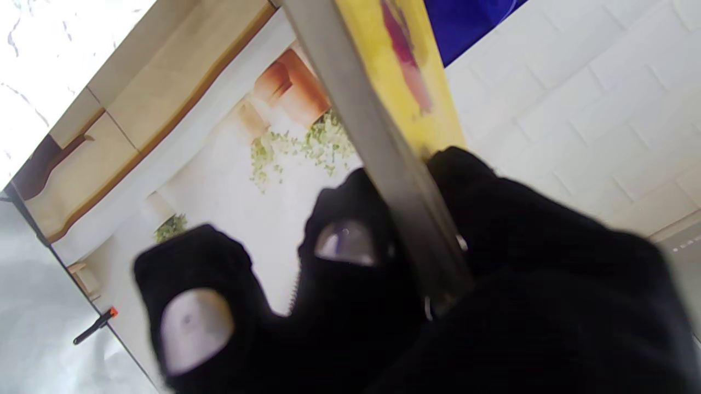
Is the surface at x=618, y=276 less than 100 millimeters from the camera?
yes
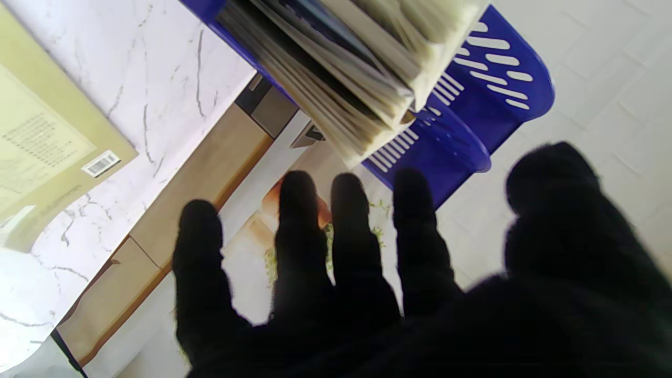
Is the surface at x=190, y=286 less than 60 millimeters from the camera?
no
